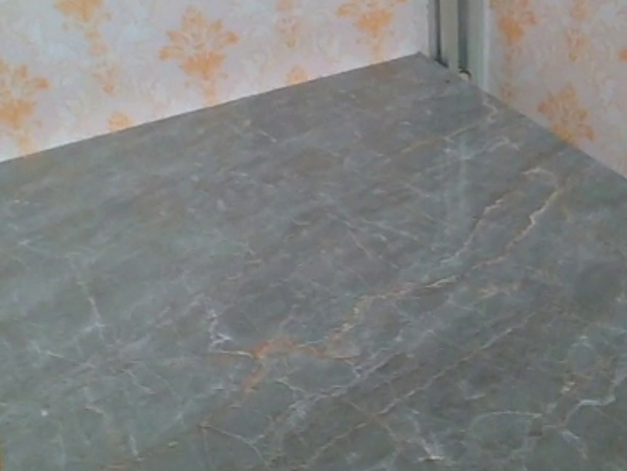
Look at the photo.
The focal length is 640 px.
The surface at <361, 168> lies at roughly 37.4 cm from the camera.
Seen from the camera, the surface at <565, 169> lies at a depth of 34.4 cm.
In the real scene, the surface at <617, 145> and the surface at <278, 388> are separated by 28.7 cm, point to point.
